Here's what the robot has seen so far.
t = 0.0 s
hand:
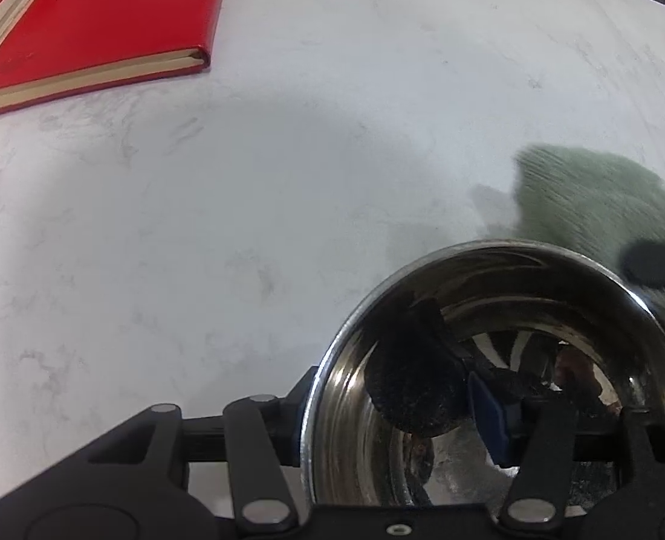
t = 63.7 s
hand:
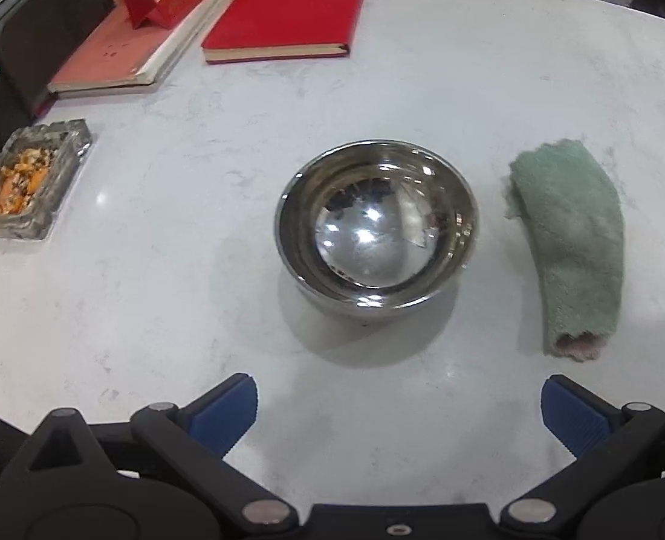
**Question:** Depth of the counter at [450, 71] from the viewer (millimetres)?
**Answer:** The depth is 434 mm.

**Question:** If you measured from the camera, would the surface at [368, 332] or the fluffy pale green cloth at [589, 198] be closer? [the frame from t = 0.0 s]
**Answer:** The surface at [368, 332], it seems.

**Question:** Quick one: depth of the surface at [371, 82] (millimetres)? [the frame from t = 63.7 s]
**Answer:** Around 436 mm.

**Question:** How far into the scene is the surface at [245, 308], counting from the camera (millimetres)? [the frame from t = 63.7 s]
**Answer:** The depth is 332 mm.

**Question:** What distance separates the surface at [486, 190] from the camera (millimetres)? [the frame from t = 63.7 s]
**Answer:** 355 mm or so.

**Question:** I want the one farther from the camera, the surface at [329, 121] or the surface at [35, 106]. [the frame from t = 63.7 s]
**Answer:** The surface at [35, 106] is further away.

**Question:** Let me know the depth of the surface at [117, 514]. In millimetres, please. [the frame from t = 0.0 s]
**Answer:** 57 mm from the camera.

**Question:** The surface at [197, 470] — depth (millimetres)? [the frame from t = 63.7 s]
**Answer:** It's 76 mm away.

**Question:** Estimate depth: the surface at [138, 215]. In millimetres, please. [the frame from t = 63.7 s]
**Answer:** The surface at [138, 215] sits about 391 mm away.

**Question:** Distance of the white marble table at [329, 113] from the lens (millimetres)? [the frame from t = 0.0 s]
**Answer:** I'd say 241 mm.

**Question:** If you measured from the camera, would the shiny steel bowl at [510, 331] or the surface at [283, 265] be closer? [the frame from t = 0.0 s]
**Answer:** The shiny steel bowl at [510, 331] is closer to the camera.

